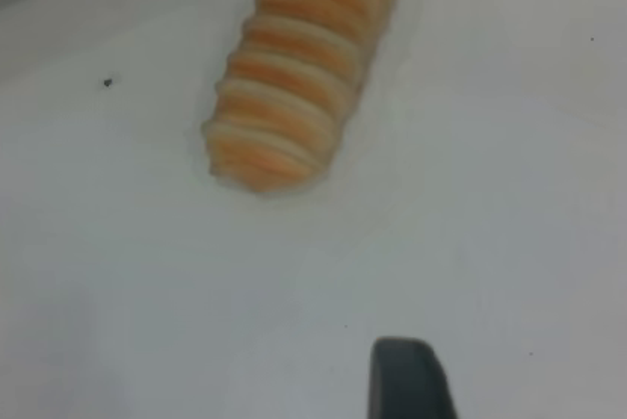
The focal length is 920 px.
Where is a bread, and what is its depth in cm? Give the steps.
Pixel: (289, 88)
Opposite edges: (243, 24), (362, 75)
Apparent span = sqrt((362 - 243)^2 + (75 - 24)^2) = 129 px
Real span ≈ 6.2 cm
Depth = focal length * real span / apparent span = 920 * 6.2 / 129 = 44.2 cm
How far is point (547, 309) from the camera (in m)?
0.42
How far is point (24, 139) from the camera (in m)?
0.48
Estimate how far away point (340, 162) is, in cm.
45.2
